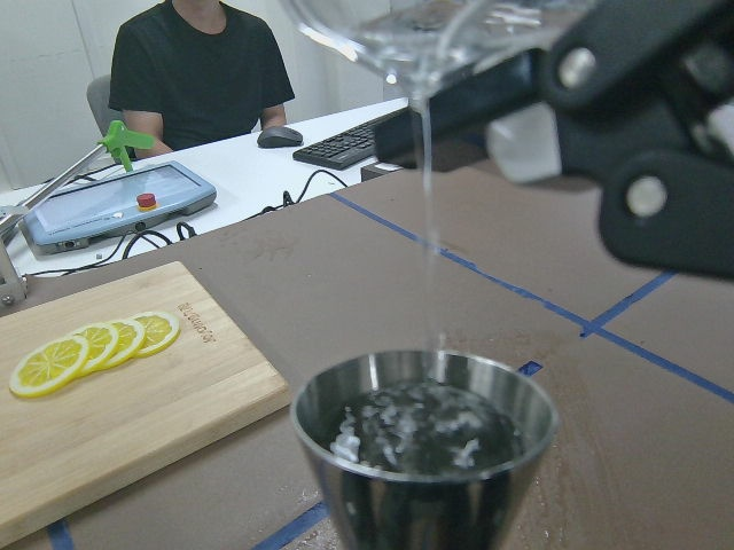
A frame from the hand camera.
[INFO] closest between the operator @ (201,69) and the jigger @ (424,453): the jigger
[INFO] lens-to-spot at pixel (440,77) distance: 9.6 cm
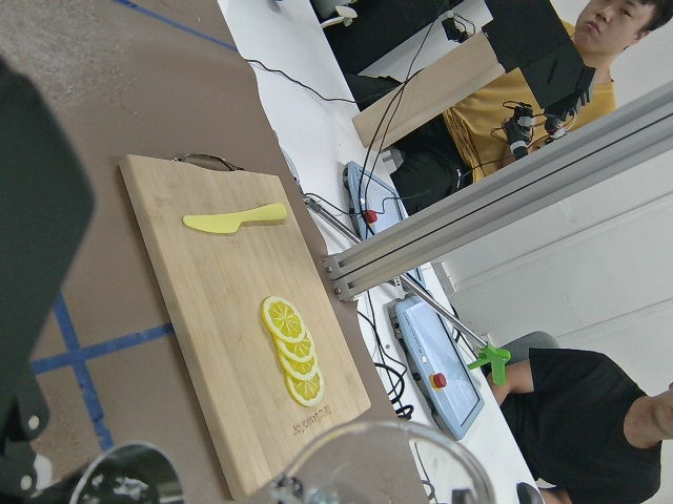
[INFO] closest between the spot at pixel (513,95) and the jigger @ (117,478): the jigger @ (117,478)
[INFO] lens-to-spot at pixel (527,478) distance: 123.2 cm
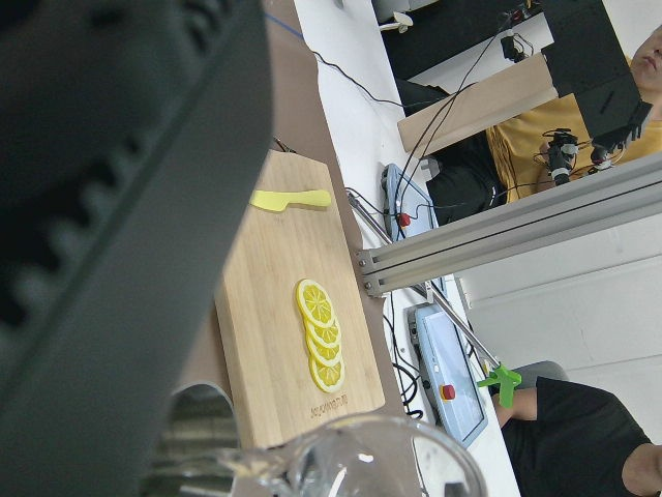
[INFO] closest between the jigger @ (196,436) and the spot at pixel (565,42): the jigger @ (196,436)
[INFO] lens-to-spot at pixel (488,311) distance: 249.5 cm
